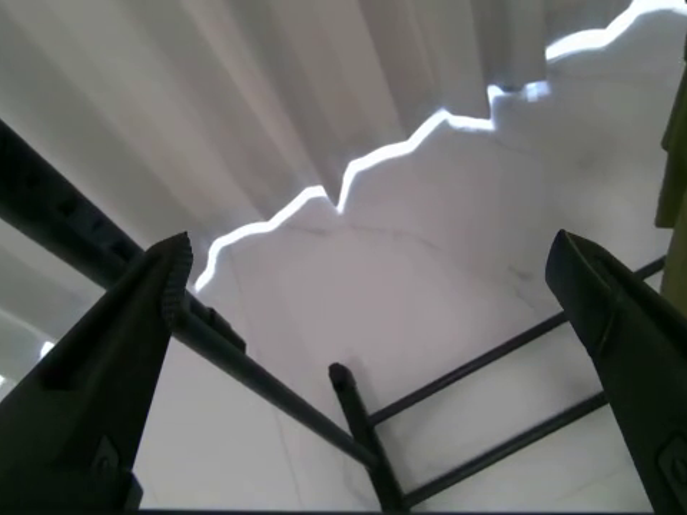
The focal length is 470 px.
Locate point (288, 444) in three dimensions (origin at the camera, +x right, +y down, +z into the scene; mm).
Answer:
(-101, 345, 851)

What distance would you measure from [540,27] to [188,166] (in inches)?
33.63

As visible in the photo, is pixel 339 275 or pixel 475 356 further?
pixel 339 275

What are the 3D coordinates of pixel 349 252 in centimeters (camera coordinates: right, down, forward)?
(1.5, -1.1, 107.3)

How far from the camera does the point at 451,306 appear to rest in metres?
0.902

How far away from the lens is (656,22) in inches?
44.98

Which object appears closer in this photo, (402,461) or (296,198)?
(402,461)

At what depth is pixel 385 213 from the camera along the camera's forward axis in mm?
1104

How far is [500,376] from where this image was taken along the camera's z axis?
2.606ft

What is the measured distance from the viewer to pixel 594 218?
90.3cm

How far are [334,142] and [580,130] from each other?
55.8cm

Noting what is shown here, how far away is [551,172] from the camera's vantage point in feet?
3.291

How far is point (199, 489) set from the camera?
85.9 cm

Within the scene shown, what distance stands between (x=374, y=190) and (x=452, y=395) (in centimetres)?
55.1

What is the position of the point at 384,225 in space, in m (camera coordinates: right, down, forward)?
(0.095, -0.074, 1.084)

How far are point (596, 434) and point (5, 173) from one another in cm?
79.0

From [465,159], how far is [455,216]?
172 millimetres

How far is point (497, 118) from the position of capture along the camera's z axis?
3.786 feet

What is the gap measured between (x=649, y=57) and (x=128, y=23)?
3.710 feet

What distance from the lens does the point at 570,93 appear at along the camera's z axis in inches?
43.85

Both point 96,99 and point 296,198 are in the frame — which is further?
point 296,198
